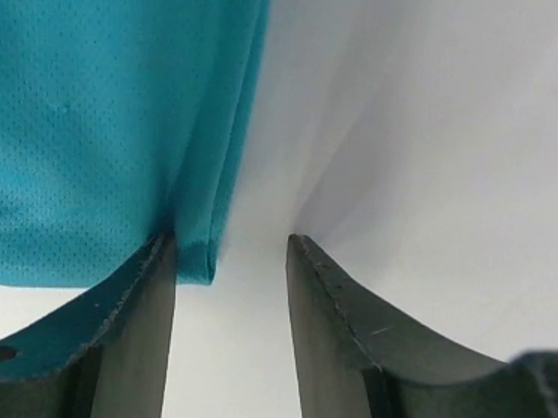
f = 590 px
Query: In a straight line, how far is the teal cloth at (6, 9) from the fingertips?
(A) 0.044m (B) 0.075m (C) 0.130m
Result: B
